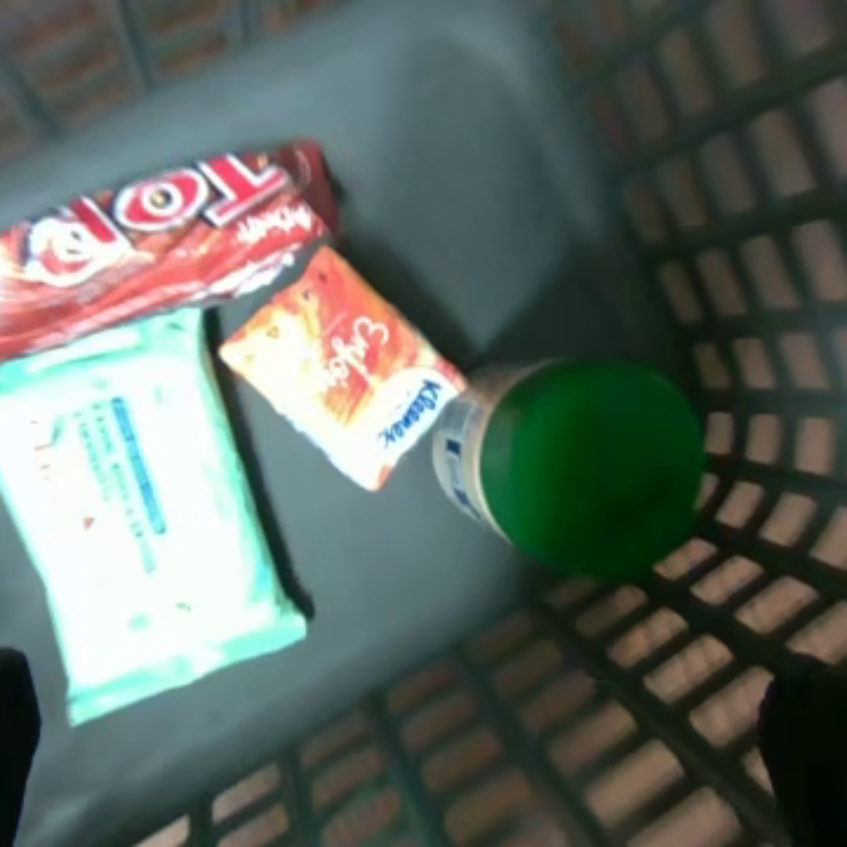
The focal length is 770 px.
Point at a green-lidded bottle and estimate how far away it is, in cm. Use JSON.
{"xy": [568, 436], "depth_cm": 22.5}
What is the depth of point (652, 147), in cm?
26.8
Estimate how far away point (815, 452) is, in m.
0.26
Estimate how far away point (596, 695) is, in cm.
23.9
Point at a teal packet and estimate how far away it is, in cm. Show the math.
Pixel: (97, 419)
Endpoints: (75, 341), (190, 680)
Apparent span = √((190 - 75)² + (680 - 341)²) = 358 px
Actual span ≈ 12.5 cm
Depth = focal length × actual span / apparent span = 770 × 12.5 / 358 = 26.9 cm
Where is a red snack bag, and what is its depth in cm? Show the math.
Pixel: (182, 238)
Endpoints: (39, 218), (75, 338)
Apparent span = √((75 - 39)² + (338 - 218)²) = 125 px
Actual span ≈ 3.9 cm
Depth = focal length × actual span / apparent span = 770 × 3.9 / 125 = 24.0 cm
